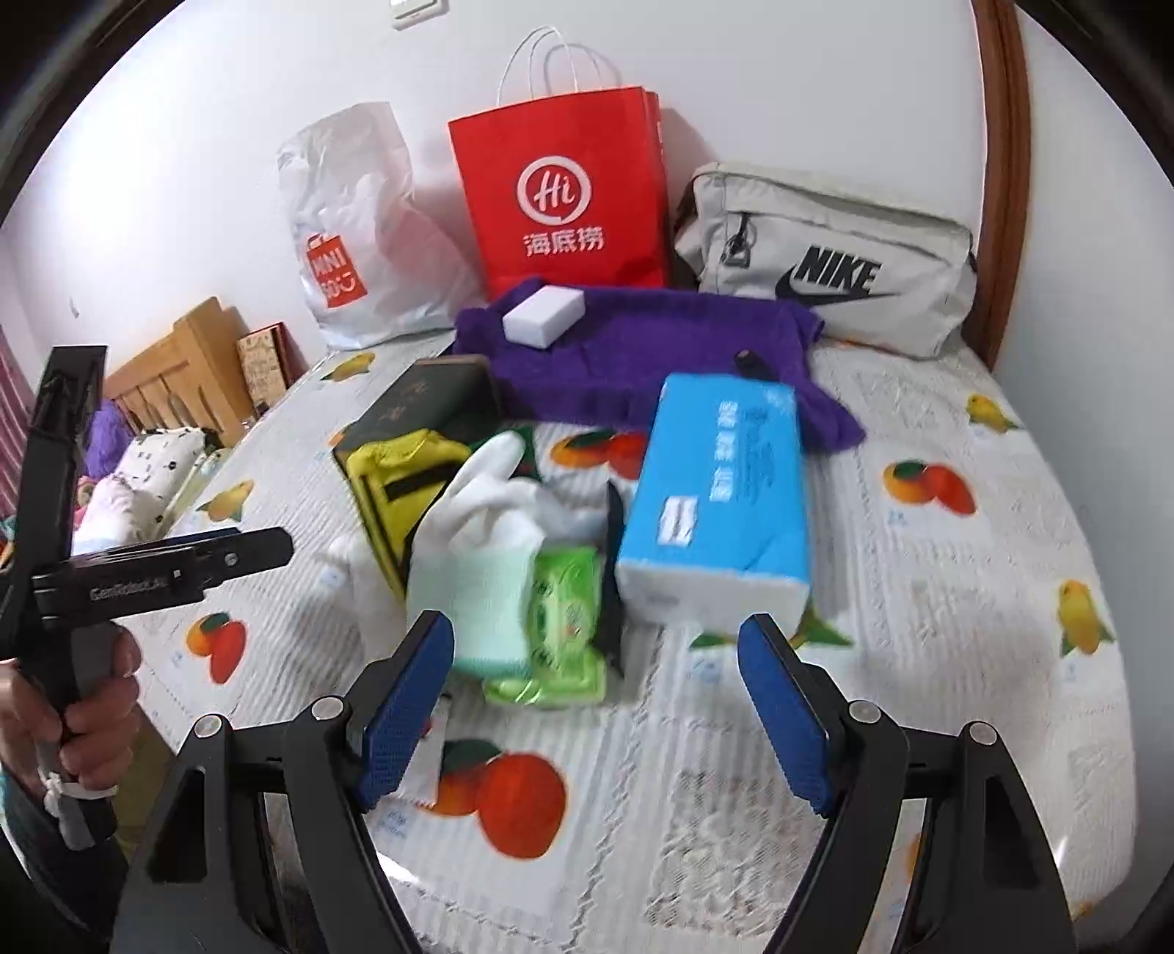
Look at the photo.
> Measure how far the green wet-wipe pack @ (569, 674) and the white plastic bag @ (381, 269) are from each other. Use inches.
19.4 inches or so.
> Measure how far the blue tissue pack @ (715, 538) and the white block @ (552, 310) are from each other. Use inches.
12.8 inches or so.
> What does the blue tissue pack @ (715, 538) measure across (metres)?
Probably around 0.084 metres.
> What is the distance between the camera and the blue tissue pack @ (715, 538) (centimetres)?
Looks like 19.5 centimetres.
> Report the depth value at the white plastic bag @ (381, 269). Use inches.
Close to 17.3 inches.
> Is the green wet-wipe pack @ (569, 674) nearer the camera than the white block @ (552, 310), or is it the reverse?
The nearer one is the green wet-wipe pack.
